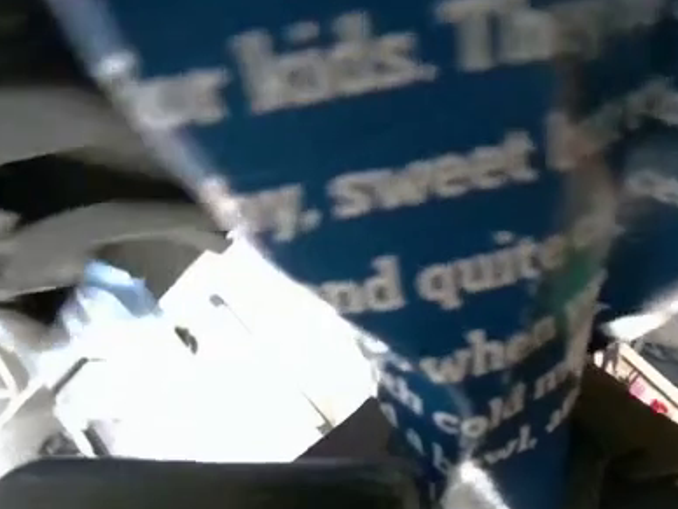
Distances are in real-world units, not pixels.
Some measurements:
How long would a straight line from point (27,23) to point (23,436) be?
~2.988 m.

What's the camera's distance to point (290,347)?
~3.529 m.

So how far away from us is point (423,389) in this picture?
~0.060 m.

